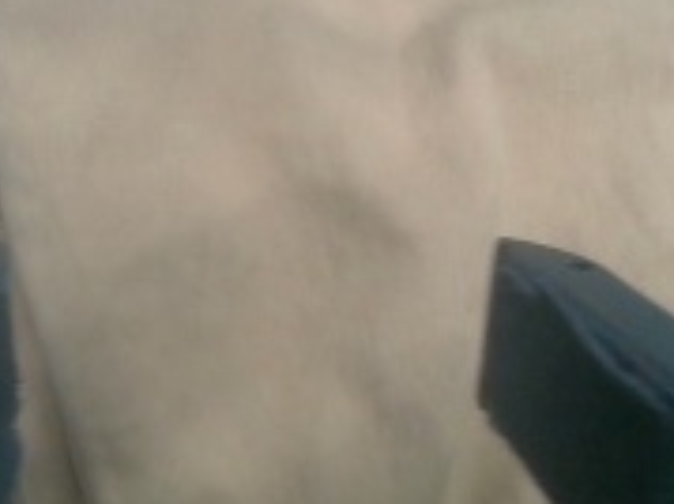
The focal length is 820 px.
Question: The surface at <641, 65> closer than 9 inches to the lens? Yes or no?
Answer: yes

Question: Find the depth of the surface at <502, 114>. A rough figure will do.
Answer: 6 inches

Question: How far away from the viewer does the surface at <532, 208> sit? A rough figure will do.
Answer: 6 inches

